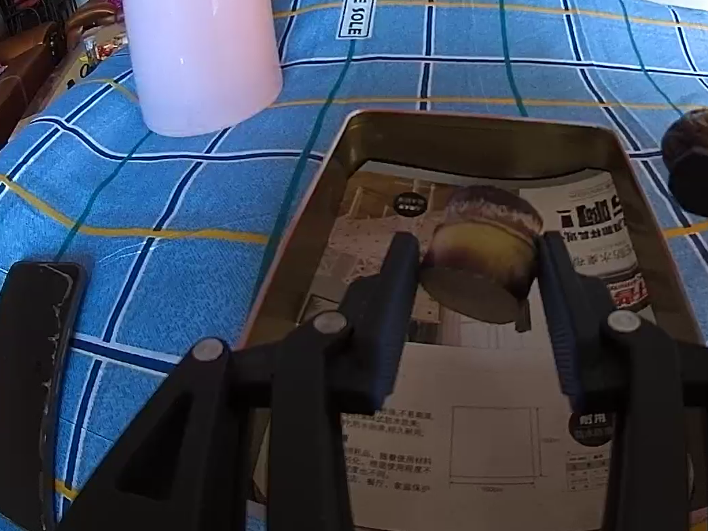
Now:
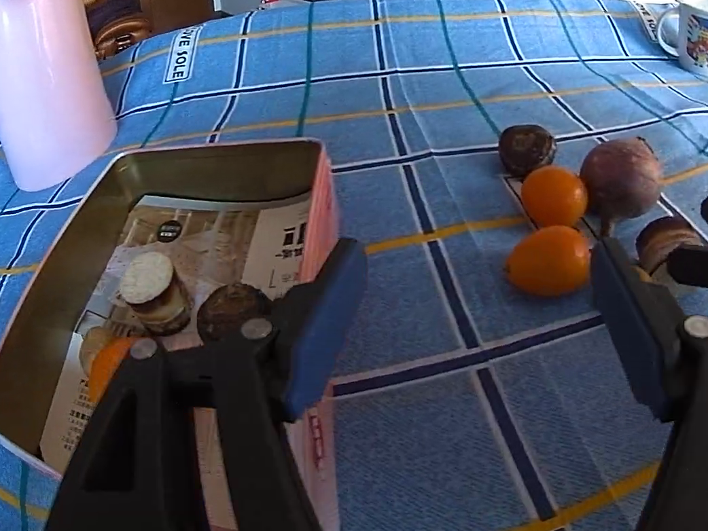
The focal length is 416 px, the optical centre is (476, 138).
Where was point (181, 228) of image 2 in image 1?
[425, 202]
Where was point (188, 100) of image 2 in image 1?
[372, 60]
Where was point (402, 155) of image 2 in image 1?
[637, 149]
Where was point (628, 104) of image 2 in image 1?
out of view
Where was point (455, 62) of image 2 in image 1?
[642, 64]
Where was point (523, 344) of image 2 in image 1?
out of view
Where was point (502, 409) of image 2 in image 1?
out of view
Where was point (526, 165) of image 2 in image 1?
out of view
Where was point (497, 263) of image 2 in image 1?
out of view
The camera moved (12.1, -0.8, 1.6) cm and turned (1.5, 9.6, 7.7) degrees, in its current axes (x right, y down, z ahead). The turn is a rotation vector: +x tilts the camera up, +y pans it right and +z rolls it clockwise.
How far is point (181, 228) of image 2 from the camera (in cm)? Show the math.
Match in image 1: (425, 202)
Lens distortion: too large to triangulate
Depth ≈ 20.4 cm
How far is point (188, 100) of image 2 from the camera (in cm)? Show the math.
Match in image 1: (372, 60)
Lens distortion: too large to triangulate
Depth ≈ 34.7 cm
